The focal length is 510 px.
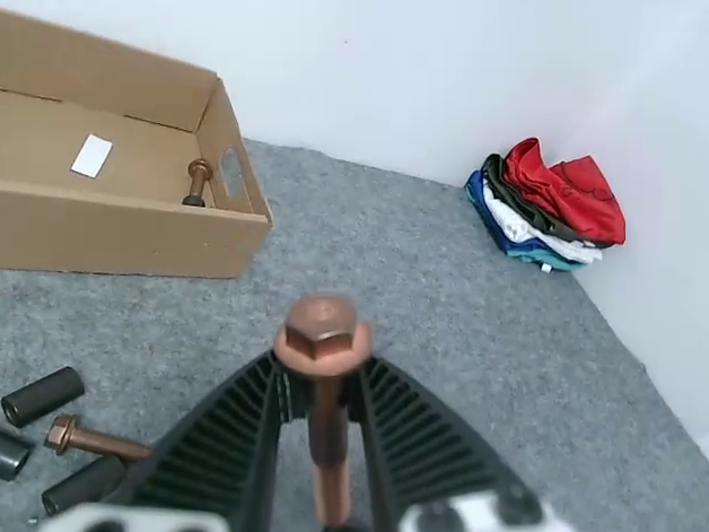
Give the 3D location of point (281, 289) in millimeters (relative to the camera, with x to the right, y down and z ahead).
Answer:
(-60, 20, 421)

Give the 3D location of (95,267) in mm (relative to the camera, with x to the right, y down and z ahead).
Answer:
(-170, 1, 335)

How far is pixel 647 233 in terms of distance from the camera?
0.673 meters

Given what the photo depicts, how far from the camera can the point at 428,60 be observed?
1.856 ft

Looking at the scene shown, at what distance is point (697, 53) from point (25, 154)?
74.5 cm

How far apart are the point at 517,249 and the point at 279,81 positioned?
1.198 ft

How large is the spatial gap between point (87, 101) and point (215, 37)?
4.84 inches

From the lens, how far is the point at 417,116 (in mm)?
620

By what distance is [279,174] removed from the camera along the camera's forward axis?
0.527 m

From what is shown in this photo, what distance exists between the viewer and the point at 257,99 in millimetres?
521

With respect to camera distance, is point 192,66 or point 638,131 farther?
point 638,131

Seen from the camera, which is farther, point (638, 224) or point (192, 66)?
point (638, 224)

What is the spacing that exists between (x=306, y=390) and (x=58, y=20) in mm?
422

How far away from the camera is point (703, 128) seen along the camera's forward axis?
0.627m

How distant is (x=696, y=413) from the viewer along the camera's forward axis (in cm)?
61.1

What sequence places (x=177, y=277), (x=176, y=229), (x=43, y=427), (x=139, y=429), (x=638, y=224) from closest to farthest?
(x=43, y=427)
(x=139, y=429)
(x=176, y=229)
(x=177, y=277)
(x=638, y=224)

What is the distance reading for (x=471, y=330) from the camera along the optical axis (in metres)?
0.523

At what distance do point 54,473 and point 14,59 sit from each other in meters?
0.310

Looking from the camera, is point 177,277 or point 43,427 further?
point 177,277

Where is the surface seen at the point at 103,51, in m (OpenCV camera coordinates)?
(-0.199, -0.170, 0.405)

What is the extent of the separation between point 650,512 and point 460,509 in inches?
20.52

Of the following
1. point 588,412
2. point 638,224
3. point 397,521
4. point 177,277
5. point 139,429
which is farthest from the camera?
point 638,224

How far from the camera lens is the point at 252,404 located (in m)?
0.104
